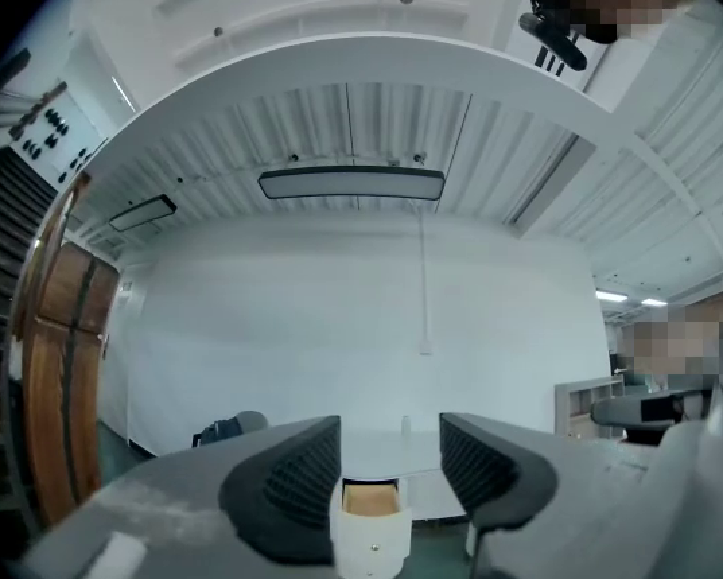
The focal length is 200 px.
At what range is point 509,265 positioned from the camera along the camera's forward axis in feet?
4.781

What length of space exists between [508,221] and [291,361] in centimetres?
222.4

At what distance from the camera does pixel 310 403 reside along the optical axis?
47.64 inches

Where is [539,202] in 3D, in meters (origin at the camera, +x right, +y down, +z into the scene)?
(1.403, -0.752, 1.240)

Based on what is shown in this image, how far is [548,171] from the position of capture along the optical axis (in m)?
1.053

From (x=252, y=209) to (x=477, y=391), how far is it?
2468 mm

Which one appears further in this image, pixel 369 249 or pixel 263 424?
pixel 369 249

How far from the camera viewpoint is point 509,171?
46.27 inches

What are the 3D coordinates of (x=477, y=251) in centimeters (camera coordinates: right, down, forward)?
(95.5, -34.0, 153.0)

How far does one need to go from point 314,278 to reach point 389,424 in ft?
3.833

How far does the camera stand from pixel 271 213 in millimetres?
1868

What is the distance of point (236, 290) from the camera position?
62.31 inches

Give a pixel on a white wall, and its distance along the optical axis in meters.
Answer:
(356,299), 1.455 meters

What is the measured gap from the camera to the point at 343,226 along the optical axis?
5.635 feet

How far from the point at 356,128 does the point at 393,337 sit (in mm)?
1382

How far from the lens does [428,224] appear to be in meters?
1.663

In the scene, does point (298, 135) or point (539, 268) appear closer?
point (298, 135)

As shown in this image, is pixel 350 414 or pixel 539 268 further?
pixel 539 268
